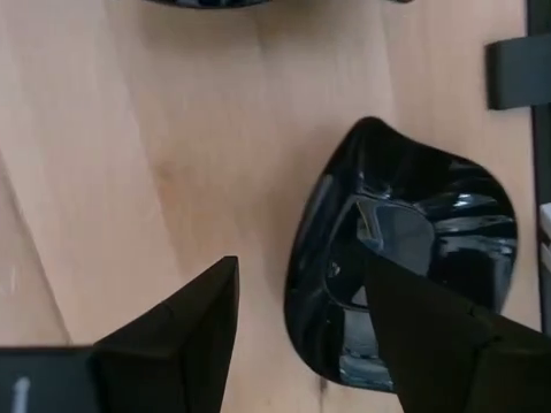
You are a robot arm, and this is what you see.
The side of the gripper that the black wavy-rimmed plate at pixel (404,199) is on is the right.
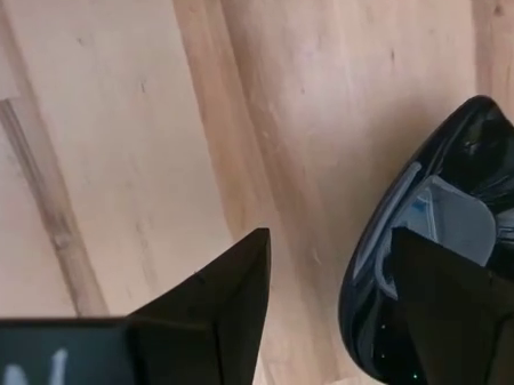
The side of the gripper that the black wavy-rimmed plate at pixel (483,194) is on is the right.
